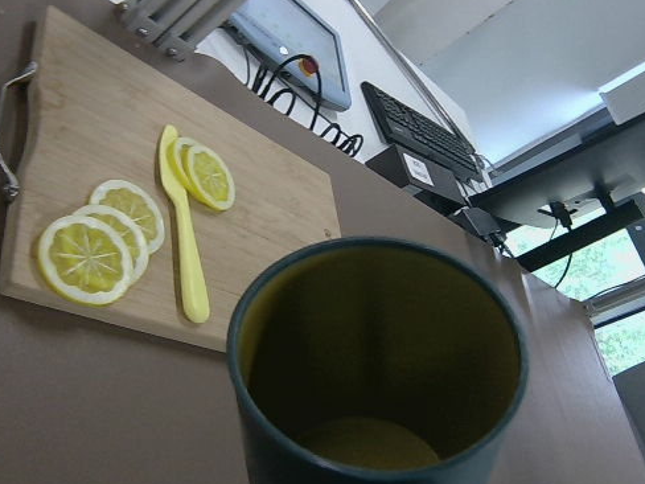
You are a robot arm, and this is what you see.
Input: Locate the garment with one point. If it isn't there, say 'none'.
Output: none
Input: Please give distance of point (x=82, y=333) from the black keyboard at (x=428, y=139). Use m. A rough figure will do. Number only. If it isn't there, say 'none'.
Output: 1.06
